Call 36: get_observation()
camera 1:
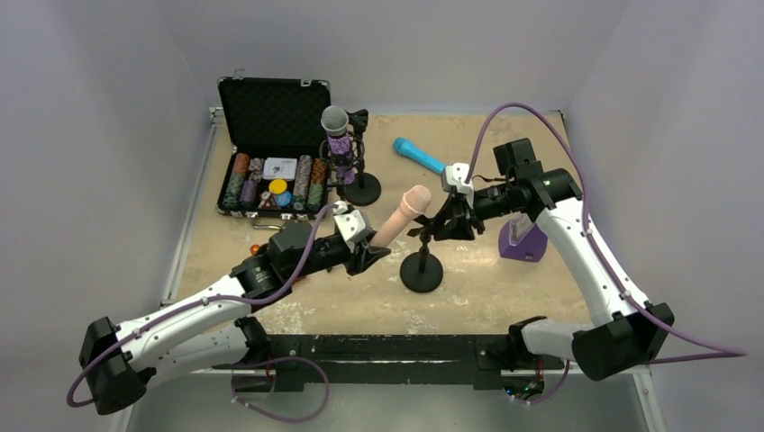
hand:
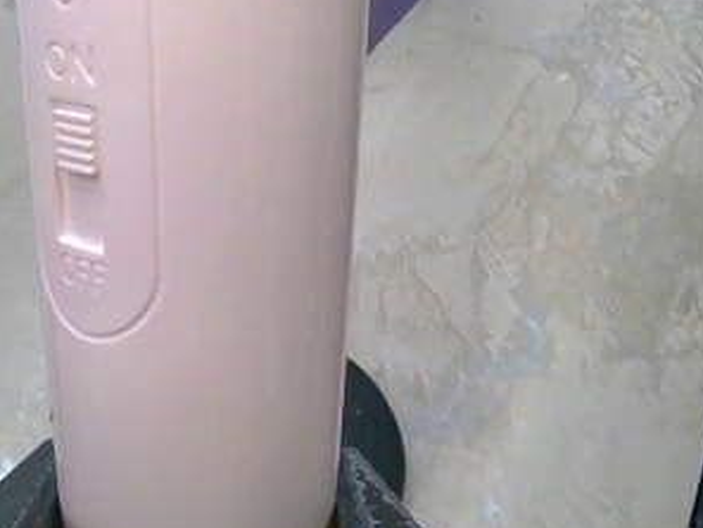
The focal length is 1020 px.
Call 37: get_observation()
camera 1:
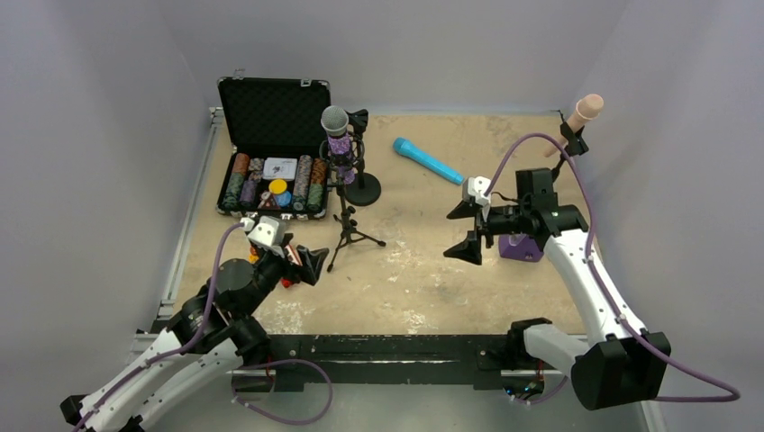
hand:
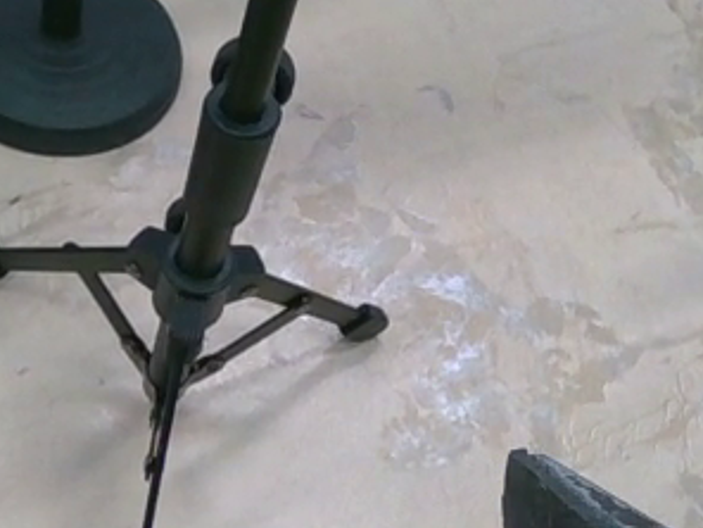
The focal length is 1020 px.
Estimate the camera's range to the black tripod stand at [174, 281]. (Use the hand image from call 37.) Approximately 296 mm
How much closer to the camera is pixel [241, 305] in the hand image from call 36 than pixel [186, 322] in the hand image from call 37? 203 mm
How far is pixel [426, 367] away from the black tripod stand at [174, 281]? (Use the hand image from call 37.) Approximately 152 mm
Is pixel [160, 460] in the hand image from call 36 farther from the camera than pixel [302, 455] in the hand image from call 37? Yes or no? No
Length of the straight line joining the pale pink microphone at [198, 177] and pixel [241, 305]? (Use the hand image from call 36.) Approximately 13 mm
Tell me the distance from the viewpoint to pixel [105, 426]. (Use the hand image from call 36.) Approximately 103 mm
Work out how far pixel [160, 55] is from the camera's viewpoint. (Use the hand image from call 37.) Approximately 455 mm
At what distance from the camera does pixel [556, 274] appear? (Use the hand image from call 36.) Approximately 453 mm
